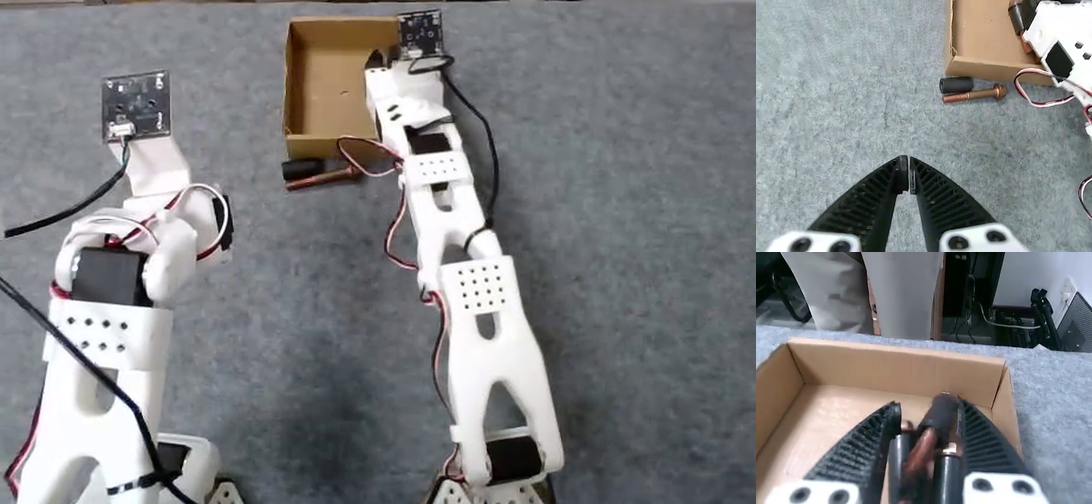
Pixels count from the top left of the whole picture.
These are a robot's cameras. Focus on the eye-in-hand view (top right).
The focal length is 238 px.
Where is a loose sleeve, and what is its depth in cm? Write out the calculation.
Pixel: (956, 84)
Edges: (939, 85), (973, 84)
Size in the image = sqrt((973 - 939)^2 + (85 - 84)^2) = 34 px
Physical size ≈ 4.0 cm
Depth = focal length * physical size / size in the image = 238 * 4.0 / 34 = 28.0 cm
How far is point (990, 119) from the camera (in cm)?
28.1
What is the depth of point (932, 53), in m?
0.30
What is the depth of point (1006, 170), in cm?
26.5
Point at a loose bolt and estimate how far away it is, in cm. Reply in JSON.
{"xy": [974, 95], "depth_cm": 27.8}
